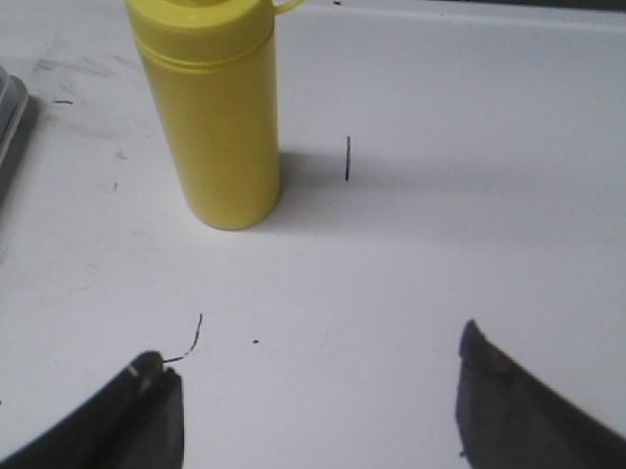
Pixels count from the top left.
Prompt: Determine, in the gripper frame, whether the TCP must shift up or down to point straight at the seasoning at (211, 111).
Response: Go up.

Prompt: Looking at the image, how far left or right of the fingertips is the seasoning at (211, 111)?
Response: Just about 0.047 m left.

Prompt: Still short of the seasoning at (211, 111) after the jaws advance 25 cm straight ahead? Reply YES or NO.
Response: NO

